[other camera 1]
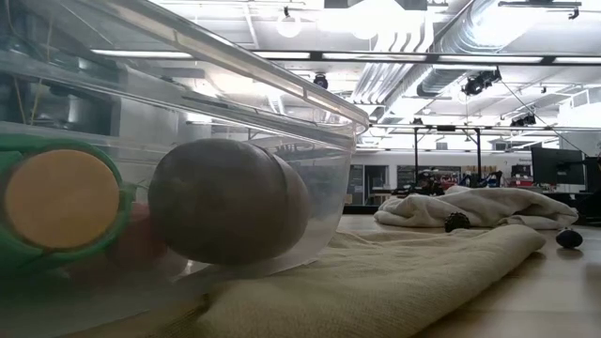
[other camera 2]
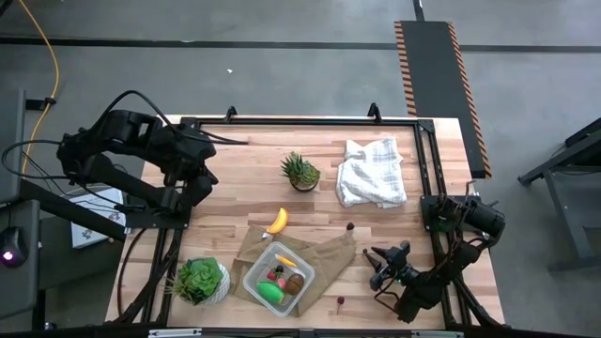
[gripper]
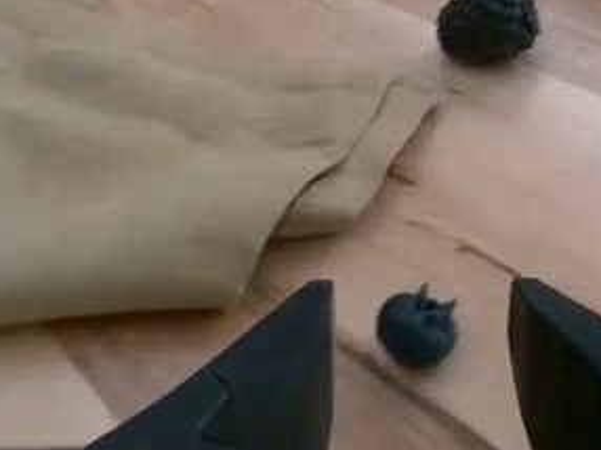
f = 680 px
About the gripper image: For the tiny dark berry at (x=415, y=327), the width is 1.5 cm.
